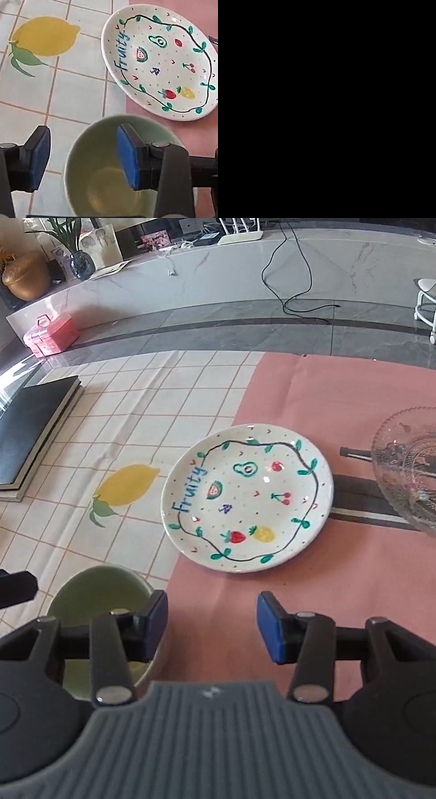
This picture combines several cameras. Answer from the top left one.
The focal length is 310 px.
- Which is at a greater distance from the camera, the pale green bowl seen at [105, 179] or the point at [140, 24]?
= point at [140, 24]
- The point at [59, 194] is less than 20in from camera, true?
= yes
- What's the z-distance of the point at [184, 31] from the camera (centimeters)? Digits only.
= 35.4
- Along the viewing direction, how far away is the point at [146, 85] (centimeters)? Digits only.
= 30.1
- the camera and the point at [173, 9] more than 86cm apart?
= no
